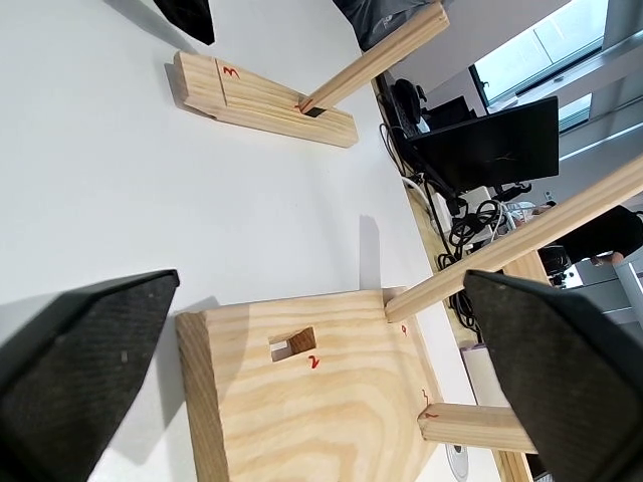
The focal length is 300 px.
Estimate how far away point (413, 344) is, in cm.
27.9
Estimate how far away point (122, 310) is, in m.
0.066
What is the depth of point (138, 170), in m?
0.155
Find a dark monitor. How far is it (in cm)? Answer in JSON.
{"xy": [507, 146], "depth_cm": 60.9}
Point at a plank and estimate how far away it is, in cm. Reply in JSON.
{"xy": [332, 416], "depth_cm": 16.6}
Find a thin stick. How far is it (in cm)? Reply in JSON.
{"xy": [621, 185], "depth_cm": 19.1}
